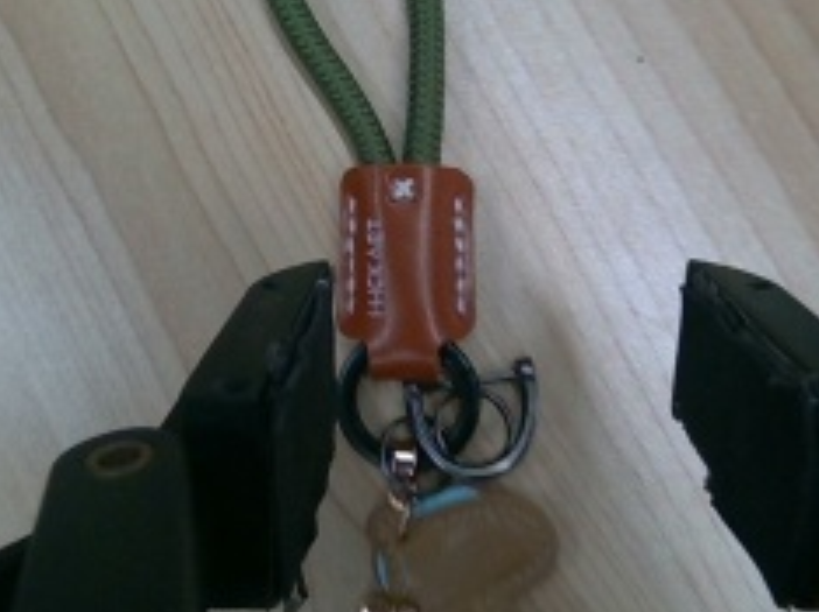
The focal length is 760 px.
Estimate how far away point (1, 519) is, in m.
0.149
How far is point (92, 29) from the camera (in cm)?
15.5
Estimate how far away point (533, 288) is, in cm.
15.0
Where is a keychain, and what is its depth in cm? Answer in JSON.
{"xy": [463, 540], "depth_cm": 14.2}
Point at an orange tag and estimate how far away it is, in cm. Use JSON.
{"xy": [404, 274], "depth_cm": 13.8}
